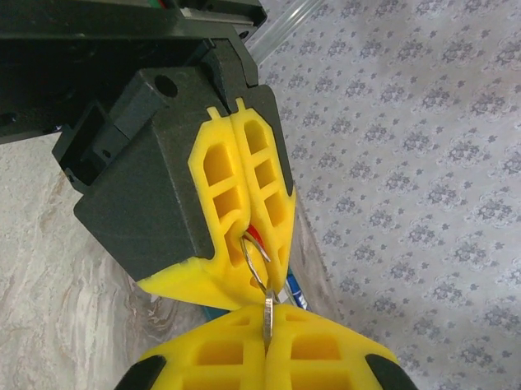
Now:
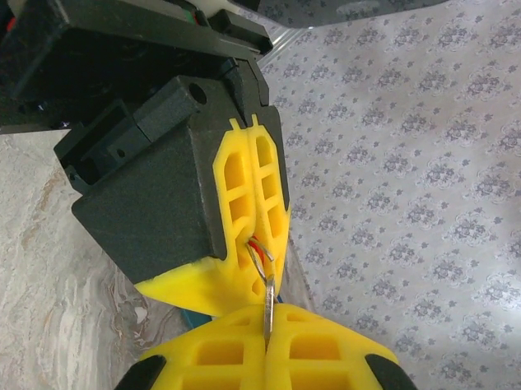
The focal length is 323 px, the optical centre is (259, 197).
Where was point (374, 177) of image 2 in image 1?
[393, 156]
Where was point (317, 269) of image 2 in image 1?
[334, 251]
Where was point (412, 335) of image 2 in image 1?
[431, 318]
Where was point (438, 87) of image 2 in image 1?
[463, 58]
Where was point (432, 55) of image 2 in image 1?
[458, 22]
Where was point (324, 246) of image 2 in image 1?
[342, 228]
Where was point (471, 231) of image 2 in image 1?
[496, 212]
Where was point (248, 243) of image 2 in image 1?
moved
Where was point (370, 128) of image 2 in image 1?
[389, 105]
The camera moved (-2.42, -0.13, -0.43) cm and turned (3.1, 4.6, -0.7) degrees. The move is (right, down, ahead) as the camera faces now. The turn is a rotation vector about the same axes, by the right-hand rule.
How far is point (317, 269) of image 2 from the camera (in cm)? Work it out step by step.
Match in image 1: (334, 251)
Lens distortion: small
With the camera's turn undone = (334, 251) rotated by (-3.1, -4.6, 0.7) degrees = (307, 269)
Shift in x = 307 - 317 = -10 px
Pixels from centre = 307 - 259 = 48 px
Depth = (focal length * move right - pixels from centre * move ahead) / shift = (323 * (-2.42) - 48 * (-0.43)) / (-10) = (-781.66 - (-20.64)) / (-10) = -761.02 / (-10) = 76.1 cm
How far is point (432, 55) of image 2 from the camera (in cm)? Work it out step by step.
Match in image 1: (458, 22)
Lens distortion: small
With the camera's turn undone = (458, 22) rotated by (-3.1, -4.6, 0.7) degrees = (421, 53)
Shift in x = 421 - 432 = -11 px
Pixels from centre = 421 - 259 = 162 px
Depth = (focal length * move right - pixels from centre * move ahead) / shift = (323 * (-2.42) - 162 * (-0.43)) / (-11) = (-781.66 - (-69.66)) / (-11) = -712 / (-11) = 64.7 cm
